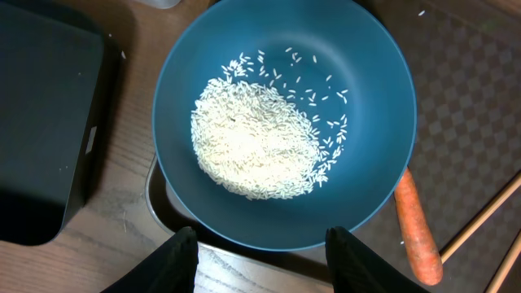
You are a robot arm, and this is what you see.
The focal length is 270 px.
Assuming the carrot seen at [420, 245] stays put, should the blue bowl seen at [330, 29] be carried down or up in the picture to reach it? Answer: Down
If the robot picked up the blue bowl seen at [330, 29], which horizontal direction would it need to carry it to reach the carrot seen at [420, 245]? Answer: Right
